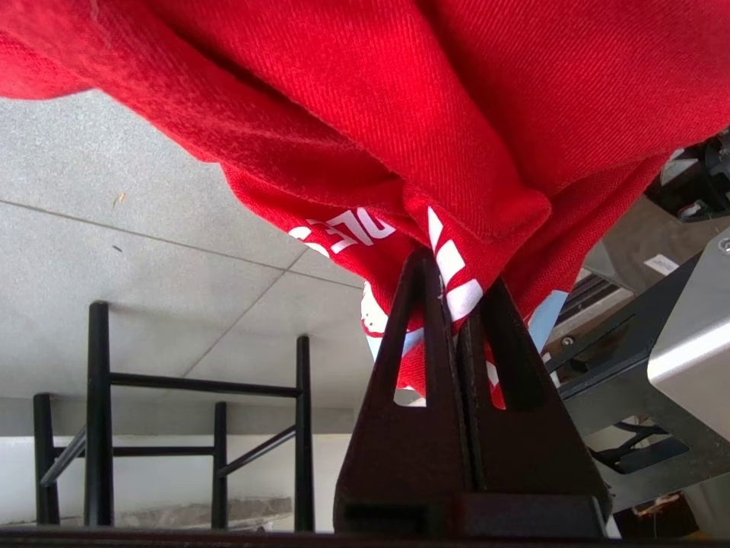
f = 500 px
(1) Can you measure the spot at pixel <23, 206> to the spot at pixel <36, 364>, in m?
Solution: ~0.419 m
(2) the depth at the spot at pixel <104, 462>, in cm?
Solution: ~72.3 cm
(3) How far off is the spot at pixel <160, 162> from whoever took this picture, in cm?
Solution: ~62.8 cm
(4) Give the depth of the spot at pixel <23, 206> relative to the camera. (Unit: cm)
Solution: ~64.2 cm
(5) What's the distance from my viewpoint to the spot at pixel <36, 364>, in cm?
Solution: ~93.7 cm
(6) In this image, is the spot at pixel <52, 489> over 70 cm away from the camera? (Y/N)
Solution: Y
